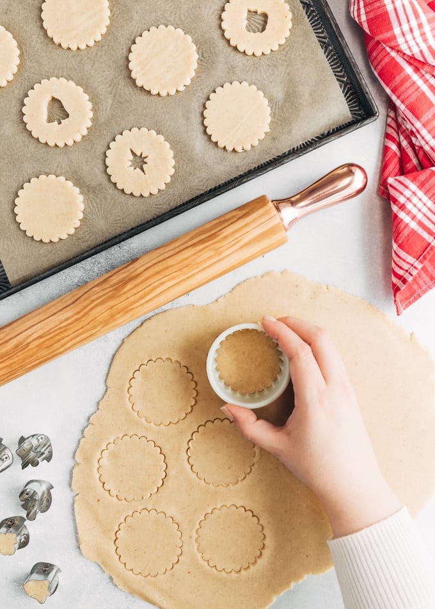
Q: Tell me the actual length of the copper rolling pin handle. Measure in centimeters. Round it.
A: about 7 centimeters
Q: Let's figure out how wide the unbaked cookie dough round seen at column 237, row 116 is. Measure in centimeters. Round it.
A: about 5 centimeters
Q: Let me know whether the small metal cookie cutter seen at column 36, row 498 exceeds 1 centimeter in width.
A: yes
